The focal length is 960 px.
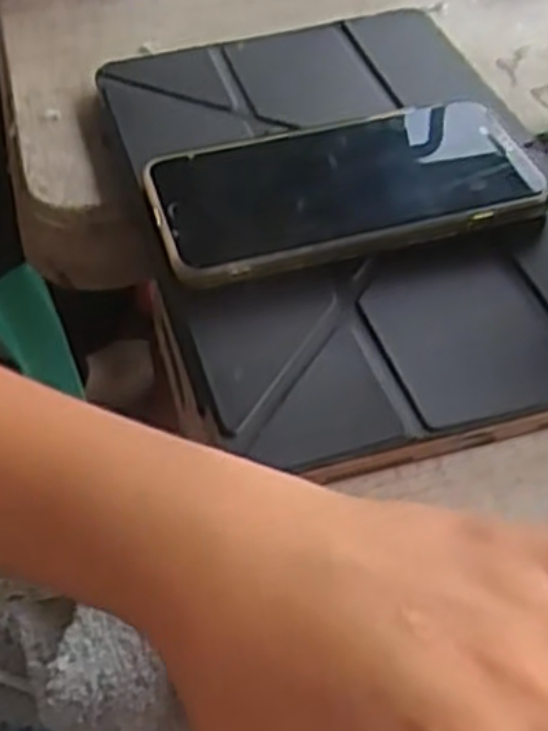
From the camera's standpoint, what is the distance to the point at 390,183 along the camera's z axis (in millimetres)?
396

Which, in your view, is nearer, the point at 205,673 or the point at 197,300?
the point at 205,673

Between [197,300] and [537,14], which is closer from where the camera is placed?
[197,300]

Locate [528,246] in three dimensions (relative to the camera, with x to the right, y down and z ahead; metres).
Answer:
(0.101, -0.048, 0.386)

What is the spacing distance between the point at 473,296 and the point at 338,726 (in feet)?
0.667

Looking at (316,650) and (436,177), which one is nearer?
(316,650)

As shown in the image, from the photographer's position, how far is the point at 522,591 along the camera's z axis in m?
0.229

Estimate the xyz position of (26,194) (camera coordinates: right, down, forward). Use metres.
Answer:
(-0.118, -0.082, 0.450)

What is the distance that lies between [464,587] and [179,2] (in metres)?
0.435

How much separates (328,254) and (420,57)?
175 millimetres

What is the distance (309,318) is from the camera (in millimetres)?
363

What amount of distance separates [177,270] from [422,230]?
0.324ft

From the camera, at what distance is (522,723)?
0.676ft

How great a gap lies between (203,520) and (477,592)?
0.217 feet

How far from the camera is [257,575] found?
226 mm

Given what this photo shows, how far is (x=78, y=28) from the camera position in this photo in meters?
0.535

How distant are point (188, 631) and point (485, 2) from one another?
0.459 meters

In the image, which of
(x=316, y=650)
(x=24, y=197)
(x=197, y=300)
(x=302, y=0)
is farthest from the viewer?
(x=302, y=0)

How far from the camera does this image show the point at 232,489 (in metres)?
0.243

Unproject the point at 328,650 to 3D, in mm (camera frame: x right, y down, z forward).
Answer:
(12, 62, 215)

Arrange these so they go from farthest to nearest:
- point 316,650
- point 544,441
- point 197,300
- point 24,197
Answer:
point 24,197, point 197,300, point 544,441, point 316,650

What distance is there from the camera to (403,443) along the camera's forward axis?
325mm

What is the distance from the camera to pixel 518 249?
1.261 ft
